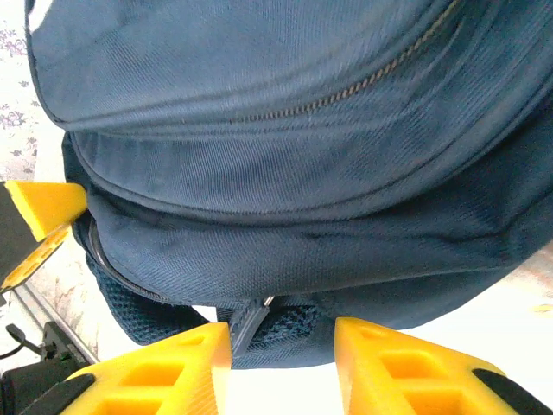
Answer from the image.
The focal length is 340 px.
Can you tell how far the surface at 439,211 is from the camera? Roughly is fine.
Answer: roughly 8cm
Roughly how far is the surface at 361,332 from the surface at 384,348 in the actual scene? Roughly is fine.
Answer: roughly 1cm
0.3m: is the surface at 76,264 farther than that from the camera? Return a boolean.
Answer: true
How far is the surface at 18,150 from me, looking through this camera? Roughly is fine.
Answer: roughly 56cm
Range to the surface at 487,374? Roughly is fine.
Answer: roughly 6cm
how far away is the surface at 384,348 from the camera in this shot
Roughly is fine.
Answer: roughly 7cm
